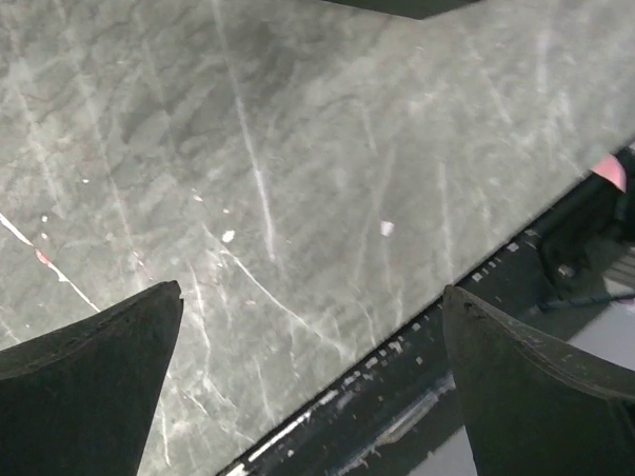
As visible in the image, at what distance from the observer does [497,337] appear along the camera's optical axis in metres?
0.10

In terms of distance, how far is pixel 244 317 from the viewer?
0.29 metres

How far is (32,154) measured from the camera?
231 millimetres

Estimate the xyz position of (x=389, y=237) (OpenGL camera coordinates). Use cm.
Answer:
(5.0, 0.0, -31.3)

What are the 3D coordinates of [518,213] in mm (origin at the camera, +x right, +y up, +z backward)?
(156, 19, -347)

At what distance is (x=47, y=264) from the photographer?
24.6cm

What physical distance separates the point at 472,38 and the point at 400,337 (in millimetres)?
214

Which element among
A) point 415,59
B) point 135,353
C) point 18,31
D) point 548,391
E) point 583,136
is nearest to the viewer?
point 548,391

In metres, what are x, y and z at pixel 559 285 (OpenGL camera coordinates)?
(0.201, -0.040, -0.370)

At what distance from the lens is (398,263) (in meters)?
0.32

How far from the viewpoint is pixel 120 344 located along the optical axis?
0.11 m

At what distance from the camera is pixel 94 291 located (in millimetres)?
258

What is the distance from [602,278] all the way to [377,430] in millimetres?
236

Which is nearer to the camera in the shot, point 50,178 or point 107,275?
point 50,178

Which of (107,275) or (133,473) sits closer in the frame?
(133,473)

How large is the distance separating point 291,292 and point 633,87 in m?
0.32

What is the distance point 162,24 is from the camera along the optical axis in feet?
0.77

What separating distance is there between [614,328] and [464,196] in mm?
226

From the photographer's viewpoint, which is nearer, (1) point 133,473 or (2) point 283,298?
(1) point 133,473

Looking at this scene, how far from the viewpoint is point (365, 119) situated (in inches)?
11.25

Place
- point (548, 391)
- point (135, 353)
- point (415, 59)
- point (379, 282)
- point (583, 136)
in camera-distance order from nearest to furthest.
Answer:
point (548, 391), point (135, 353), point (415, 59), point (379, 282), point (583, 136)

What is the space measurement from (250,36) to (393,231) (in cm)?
15.2

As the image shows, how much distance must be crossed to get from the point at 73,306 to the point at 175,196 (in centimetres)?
8.4
